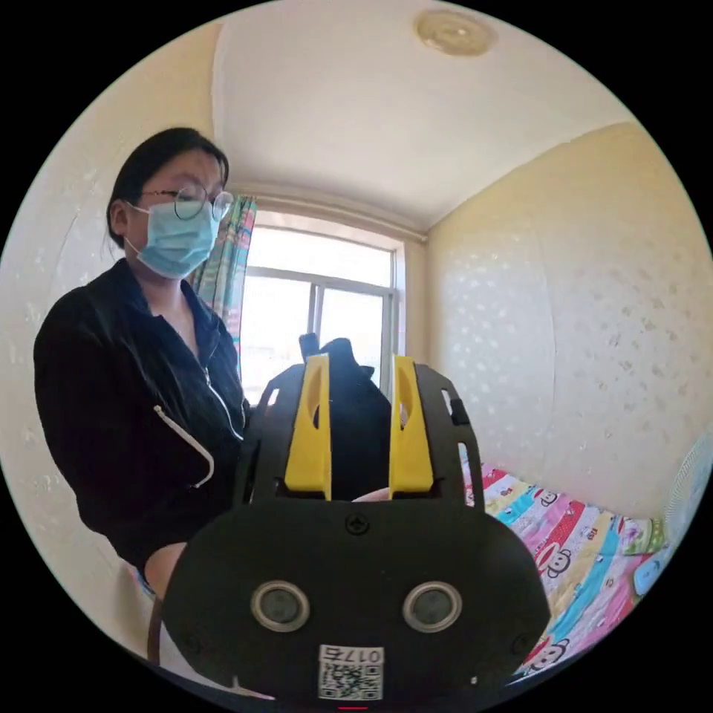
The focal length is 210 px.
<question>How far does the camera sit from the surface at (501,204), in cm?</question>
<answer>Estimated at 115.4 cm.</answer>
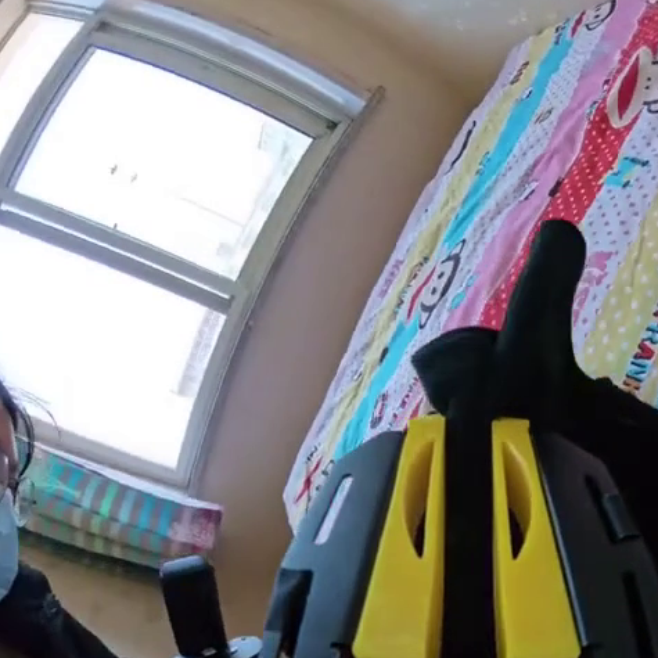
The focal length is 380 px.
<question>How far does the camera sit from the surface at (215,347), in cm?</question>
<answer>Estimated at 151.8 cm.</answer>
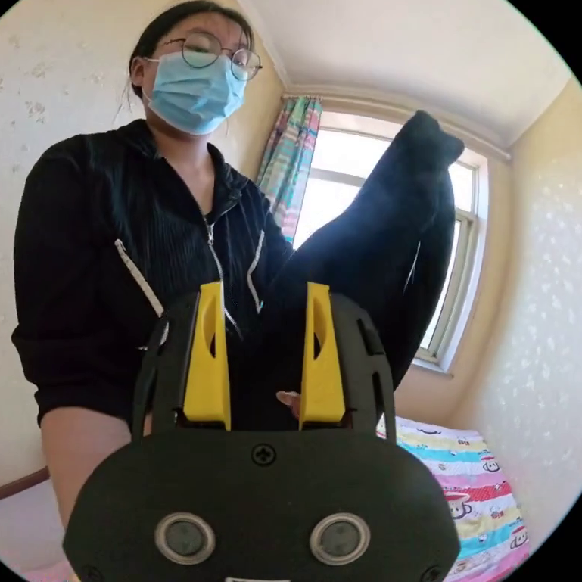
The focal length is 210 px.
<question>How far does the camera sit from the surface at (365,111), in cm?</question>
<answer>Estimated at 147.4 cm.</answer>
